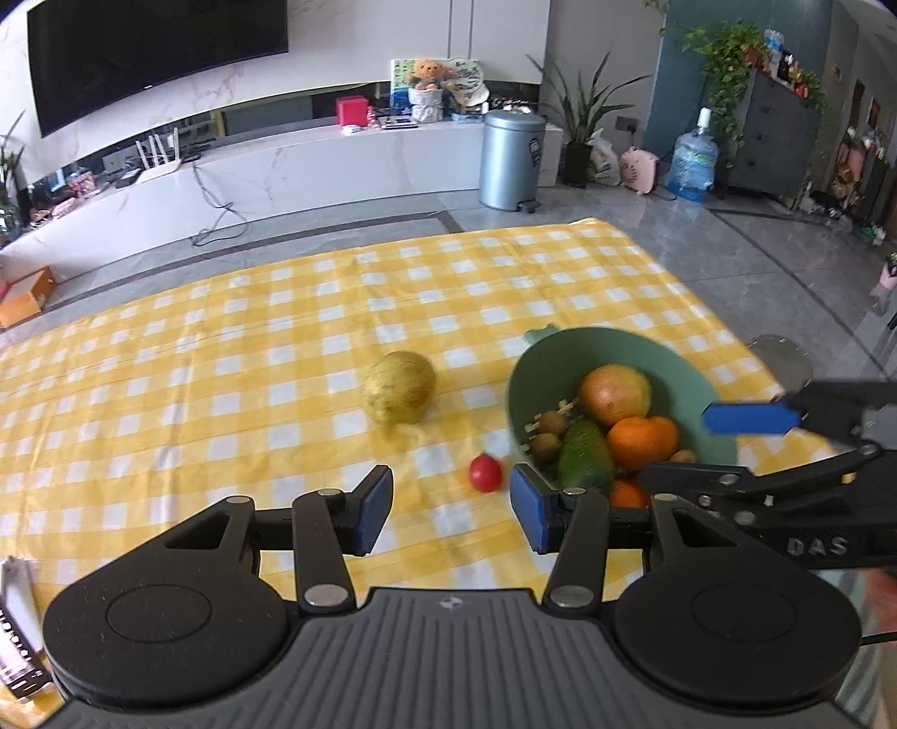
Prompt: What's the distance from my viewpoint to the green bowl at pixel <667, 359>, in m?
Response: Roughly 0.343m.

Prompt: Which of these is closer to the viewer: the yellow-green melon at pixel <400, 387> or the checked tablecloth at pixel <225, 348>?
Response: The nearer one is the yellow-green melon.

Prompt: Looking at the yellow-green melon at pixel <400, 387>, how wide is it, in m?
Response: About 0.064m.

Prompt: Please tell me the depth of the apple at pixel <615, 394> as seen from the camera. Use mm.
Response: 328mm from the camera.

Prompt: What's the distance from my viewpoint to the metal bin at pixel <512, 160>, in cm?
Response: 145.8cm, roughly.

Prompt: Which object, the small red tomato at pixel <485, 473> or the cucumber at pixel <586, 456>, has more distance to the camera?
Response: It's the small red tomato.

